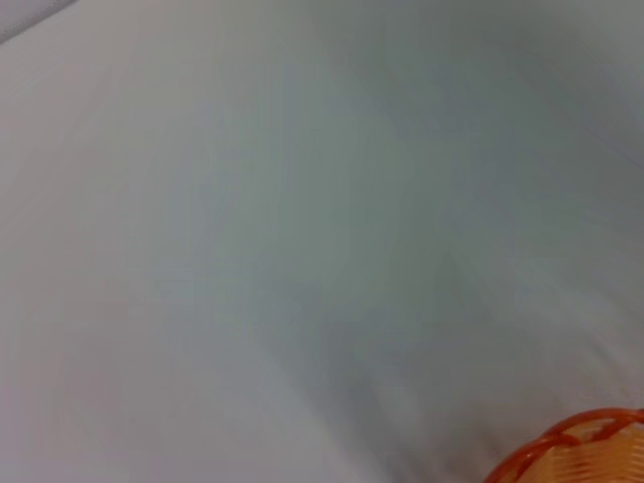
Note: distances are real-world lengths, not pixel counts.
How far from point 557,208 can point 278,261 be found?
113 mm

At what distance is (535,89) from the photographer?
262mm

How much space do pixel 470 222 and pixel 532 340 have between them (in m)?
0.05

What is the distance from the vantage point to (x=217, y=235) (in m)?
0.24

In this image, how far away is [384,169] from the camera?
0.25 metres

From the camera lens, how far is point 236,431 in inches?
8.38

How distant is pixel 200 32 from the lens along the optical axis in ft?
0.87

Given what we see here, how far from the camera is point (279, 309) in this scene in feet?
0.74

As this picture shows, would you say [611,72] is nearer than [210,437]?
No

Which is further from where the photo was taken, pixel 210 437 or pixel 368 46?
pixel 368 46

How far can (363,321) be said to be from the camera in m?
0.23

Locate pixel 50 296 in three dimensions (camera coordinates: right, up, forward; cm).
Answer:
(-9.6, -1.9, 22.5)

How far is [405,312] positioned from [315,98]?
97mm

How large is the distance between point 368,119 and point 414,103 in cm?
2.1

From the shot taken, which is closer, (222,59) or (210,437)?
(210,437)

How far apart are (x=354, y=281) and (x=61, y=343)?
108 mm

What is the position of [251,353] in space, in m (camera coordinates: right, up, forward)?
(-0.023, -0.040, 0.222)

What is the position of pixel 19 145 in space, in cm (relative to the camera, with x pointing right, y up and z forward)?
(-11.7, 3.9, 24.4)

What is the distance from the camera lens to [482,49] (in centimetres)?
26.8

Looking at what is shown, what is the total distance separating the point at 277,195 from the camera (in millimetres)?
242

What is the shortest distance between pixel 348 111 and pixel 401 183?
0.04 metres
